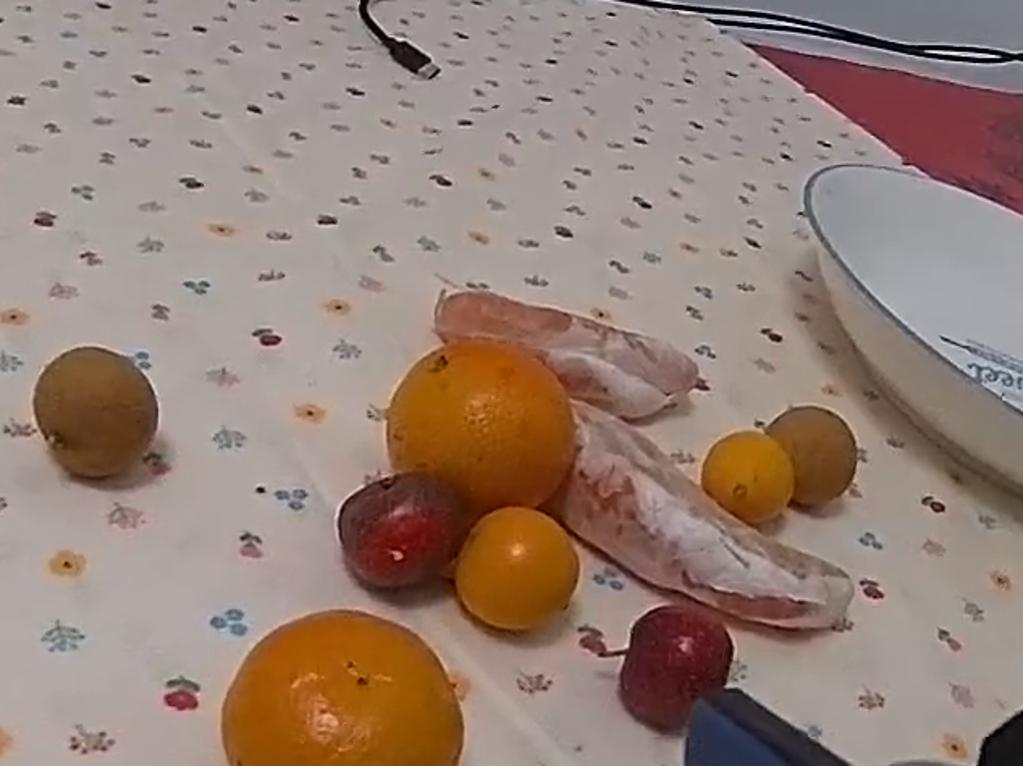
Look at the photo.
After applying np.flipud to the image, which would appear higher, the dark red fruit seen at (404,526) or the orange fruit seen at (341,723)?
=> The orange fruit
Nudging the orange fruit seen at (341,723) so it sits further from the image's vertical centre line means moving it which way, left or right?
=> Left
Does a band rising from the image's bottom edge touch the orange fruit seen at (341,723) before it touches the dark red fruit seen at (404,526)?
=> Yes
